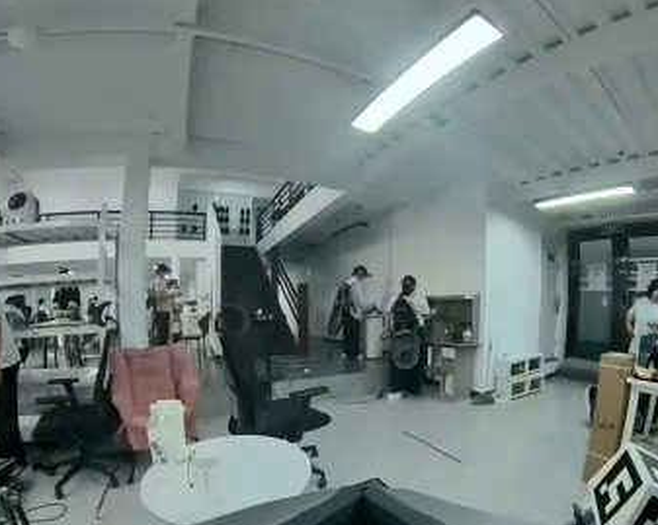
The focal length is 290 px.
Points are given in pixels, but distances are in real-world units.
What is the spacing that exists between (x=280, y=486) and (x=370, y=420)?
2.33 metres

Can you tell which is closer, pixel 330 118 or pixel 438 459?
pixel 438 459

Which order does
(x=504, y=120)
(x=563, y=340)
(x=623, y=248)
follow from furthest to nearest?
(x=563, y=340) > (x=623, y=248) > (x=504, y=120)

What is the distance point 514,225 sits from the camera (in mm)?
3640

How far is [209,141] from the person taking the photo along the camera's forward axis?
10.125 ft

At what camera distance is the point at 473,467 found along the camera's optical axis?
1.65m

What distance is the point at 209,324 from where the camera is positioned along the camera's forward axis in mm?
4817

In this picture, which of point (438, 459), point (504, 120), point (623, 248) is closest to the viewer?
point (438, 459)

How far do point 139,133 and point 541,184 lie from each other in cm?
466.9

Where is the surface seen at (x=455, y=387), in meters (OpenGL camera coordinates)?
(1.557, -1.481, -3.169)

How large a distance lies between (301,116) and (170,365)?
247.3 cm

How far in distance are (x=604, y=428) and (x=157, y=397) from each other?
3182 mm

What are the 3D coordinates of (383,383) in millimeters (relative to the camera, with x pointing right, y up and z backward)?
(715, -1577, -3601)

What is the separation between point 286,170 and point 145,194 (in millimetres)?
1474

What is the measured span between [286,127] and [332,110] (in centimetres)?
53.3

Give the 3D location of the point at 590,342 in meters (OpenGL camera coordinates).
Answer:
(4.489, -1.126, -3.848)

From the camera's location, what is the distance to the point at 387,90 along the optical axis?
1789 mm

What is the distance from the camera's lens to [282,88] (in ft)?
7.80

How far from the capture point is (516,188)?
146.82 inches

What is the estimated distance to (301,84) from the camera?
2.34 meters

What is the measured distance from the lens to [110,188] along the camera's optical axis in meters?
6.93

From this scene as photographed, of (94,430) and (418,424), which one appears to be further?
(418,424)
